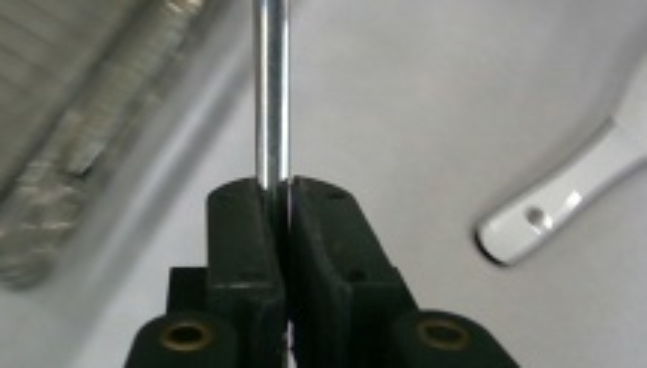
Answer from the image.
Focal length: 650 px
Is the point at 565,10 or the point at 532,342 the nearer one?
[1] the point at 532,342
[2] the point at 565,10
[1]
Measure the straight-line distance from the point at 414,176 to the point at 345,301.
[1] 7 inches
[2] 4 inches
[1]
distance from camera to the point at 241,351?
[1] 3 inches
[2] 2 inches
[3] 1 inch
[1]
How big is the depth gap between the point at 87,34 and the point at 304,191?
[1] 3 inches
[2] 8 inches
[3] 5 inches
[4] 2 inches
[3]
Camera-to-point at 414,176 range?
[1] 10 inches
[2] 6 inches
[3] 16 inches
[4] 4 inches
[1]
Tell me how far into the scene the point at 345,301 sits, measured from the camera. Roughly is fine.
3 inches
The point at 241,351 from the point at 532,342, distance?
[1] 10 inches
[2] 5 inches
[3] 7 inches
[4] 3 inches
[3]
